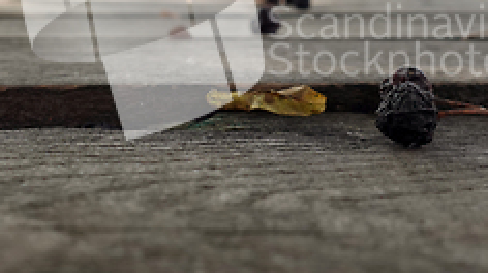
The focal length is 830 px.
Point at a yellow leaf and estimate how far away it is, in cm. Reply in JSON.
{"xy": [271, 100], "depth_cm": 15.9}
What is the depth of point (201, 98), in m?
0.16
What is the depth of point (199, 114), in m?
0.16
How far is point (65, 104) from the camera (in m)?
0.16
